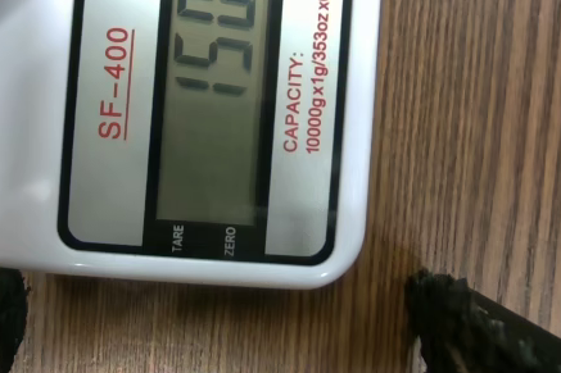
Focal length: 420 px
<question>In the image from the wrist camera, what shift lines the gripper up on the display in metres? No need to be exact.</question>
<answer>Move 0.00 metres left and 0.04 metres up to align with the display.</answer>
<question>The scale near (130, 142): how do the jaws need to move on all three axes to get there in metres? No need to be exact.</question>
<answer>Estimate: 0.02 metres left, 0.04 metres up and 0.00 metres forward.</answer>
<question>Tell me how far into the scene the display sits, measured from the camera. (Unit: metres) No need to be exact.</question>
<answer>Approximately 0.08 metres.</answer>
